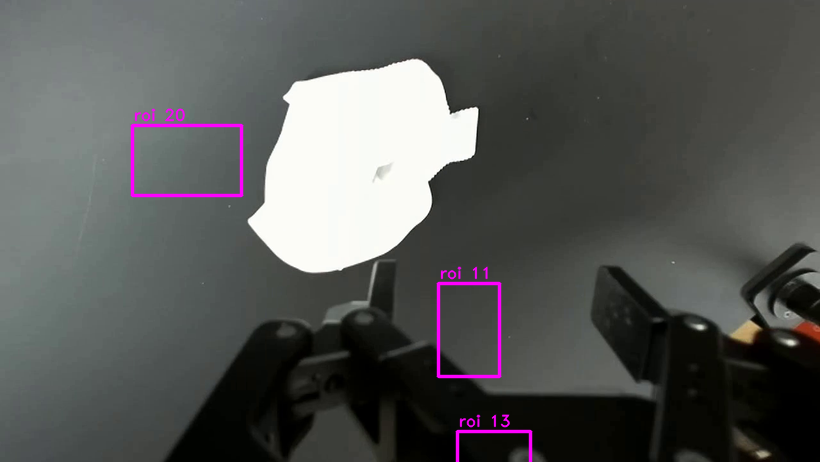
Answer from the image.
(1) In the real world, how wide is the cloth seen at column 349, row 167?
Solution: Best guess: 0.133 meters.
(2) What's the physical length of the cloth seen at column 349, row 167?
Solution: It comes to about 0.188 meters.
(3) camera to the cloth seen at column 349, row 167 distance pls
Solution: Somewhere near 0.353 meters.
